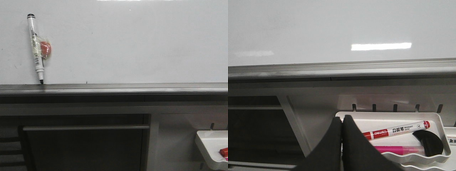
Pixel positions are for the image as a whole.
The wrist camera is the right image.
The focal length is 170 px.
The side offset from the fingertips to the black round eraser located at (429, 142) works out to 15 cm right.
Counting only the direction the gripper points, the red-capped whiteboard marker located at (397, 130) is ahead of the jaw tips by 18 cm.
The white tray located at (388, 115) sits 25 cm from the gripper's fingertips.
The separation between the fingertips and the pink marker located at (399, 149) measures 22 cm.
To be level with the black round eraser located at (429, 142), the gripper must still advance 15 cm.
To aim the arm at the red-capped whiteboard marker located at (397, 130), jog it 10 cm right and 13 cm down.
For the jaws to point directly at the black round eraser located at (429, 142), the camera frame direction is down.
